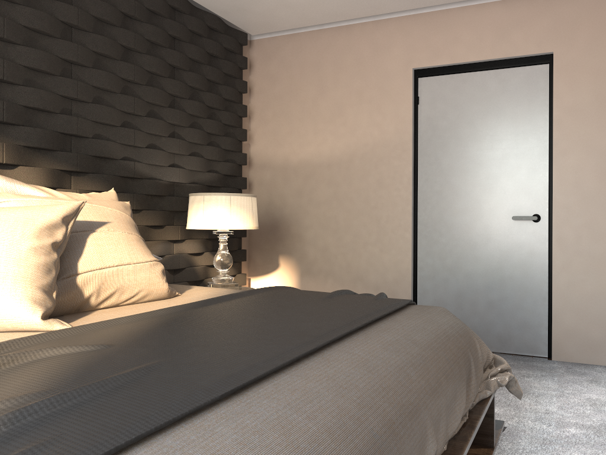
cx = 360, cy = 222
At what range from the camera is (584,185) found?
345cm

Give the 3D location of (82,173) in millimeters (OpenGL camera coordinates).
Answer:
(-1557, 271, -2920)

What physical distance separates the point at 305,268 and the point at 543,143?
2.07 meters

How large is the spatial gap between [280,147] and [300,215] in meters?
0.60

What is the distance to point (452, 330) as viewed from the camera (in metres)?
1.95

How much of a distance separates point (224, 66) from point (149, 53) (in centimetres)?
77

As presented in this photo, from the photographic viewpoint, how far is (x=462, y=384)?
5.58ft

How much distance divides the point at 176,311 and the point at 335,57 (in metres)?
3.03

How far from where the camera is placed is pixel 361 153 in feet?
13.4

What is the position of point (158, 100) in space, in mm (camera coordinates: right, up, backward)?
(-1318, 795, -3400)

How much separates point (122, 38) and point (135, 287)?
196cm

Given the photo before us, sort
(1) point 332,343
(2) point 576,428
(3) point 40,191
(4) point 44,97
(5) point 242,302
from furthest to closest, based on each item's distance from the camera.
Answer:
(4) point 44,97
(2) point 576,428
(3) point 40,191
(5) point 242,302
(1) point 332,343

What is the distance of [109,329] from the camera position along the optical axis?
4.55 ft

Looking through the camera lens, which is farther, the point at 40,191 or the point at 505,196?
the point at 505,196

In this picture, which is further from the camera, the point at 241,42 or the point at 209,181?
the point at 241,42

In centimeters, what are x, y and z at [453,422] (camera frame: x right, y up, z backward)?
(28, -60, -155)

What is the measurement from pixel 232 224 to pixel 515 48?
2.28 m

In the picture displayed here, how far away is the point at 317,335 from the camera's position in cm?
140

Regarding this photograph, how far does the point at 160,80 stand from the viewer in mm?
3463

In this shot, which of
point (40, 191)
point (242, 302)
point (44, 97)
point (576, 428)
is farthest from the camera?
point (44, 97)

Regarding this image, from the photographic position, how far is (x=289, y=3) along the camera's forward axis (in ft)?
12.3

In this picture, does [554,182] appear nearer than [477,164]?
Yes

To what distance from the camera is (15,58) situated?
2.56m
